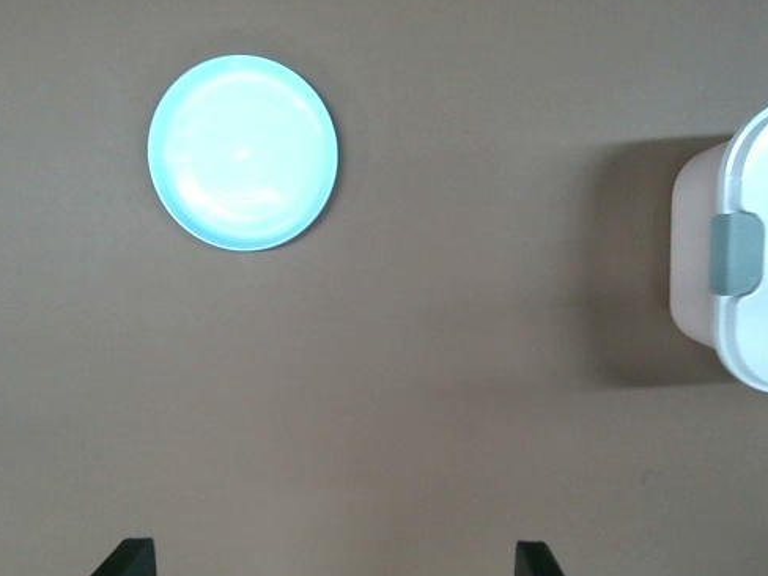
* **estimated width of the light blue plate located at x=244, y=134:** 186 mm
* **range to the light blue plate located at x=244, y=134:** 604 mm
